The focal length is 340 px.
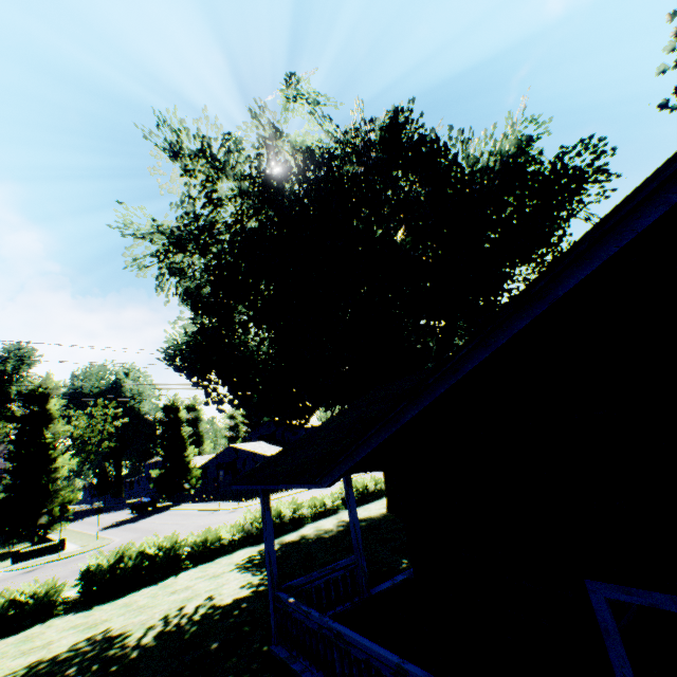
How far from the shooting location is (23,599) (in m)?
11.9

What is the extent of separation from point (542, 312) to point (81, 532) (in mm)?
45293

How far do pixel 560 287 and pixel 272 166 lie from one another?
1993cm

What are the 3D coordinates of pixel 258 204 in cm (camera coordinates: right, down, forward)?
(-450, -754, 1906)

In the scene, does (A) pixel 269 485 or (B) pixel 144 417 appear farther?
(B) pixel 144 417

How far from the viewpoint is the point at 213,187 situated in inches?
706

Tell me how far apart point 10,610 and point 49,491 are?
26.8 metres

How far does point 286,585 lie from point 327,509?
14.9 meters

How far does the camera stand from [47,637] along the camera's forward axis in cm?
1035

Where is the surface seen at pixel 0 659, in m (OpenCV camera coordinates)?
(-9.40, 8.93, 9.41)

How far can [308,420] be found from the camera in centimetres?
1825

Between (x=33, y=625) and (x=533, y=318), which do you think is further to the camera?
(x=33, y=625)

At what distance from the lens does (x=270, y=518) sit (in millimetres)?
8141

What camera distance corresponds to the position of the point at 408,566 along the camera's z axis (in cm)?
1094

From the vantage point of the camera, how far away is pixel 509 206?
60.0 feet

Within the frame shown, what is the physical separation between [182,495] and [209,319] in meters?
40.5

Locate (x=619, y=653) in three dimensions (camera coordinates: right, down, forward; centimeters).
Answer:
(216, 242, 261)

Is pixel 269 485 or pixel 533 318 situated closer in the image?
pixel 533 318

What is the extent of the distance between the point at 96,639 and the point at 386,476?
14.3m

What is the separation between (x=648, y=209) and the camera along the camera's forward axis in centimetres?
217

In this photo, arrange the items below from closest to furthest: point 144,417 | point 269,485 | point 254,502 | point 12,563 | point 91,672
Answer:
point 269,485, point 91,672, point 12,563, point 254,502, point 144,417

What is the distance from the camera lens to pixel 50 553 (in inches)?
958

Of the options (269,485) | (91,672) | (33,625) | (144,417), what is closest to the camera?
(269,485)
